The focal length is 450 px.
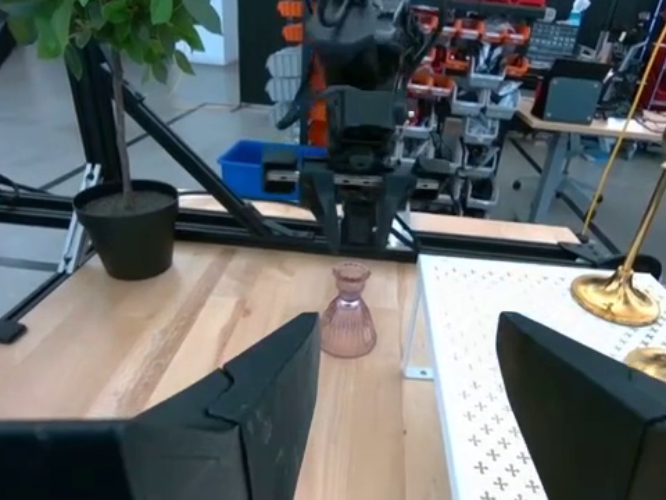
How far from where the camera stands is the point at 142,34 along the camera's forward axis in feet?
1.369

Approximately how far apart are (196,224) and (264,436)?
0.668 m

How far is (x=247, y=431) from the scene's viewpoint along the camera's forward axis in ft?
0.200

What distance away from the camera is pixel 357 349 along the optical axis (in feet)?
1.591

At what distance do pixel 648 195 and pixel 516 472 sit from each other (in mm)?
4001

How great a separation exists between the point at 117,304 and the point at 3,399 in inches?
5.91

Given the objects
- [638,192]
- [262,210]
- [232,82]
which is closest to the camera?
[262,210]

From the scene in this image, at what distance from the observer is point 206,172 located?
627 mm

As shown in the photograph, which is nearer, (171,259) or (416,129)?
(171,259)

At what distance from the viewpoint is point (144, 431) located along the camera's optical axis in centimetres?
3.9

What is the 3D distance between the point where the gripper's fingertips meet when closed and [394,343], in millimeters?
407

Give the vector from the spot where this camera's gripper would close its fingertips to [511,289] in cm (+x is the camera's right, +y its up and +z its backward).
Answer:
(12.9, -1.3, -25.2)

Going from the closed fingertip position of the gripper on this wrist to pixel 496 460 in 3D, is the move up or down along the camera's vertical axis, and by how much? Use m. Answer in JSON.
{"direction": "down", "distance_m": 0.087}

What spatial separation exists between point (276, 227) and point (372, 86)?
320 millimetres

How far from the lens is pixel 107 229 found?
21.01 inches

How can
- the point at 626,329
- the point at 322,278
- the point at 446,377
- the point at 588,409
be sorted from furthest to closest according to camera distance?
the point at 322,278, the point at 626,329, the point at 446,377, the point at 588,409

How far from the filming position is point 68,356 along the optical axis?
464 millimetres

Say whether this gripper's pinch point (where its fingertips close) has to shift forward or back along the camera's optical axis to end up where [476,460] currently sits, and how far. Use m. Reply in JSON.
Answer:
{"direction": "forward", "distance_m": 0.112}

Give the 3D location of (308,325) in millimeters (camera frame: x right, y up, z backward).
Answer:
(-5, -16, -96)

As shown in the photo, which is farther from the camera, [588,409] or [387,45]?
[387,45]

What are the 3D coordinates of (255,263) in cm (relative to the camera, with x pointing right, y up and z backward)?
(-10.7, -1.9, -63.9)

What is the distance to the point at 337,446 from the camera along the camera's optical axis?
0.382 m

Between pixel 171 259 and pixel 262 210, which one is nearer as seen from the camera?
pixel 171 259

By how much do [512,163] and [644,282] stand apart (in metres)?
3.741

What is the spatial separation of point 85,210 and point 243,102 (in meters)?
4.712

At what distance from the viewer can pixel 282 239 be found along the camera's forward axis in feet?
2.179

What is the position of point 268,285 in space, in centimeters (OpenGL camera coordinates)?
(-8.3, -4.6, -59.1)
